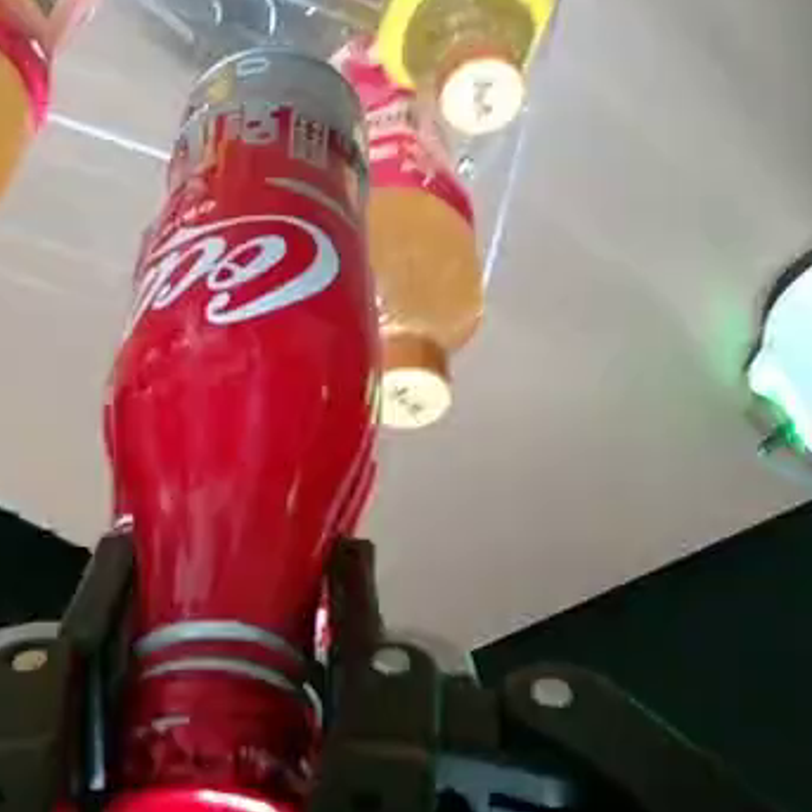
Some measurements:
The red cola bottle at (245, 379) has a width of 44 millimeters.
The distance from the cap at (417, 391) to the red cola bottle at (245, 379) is 168 millimeters.
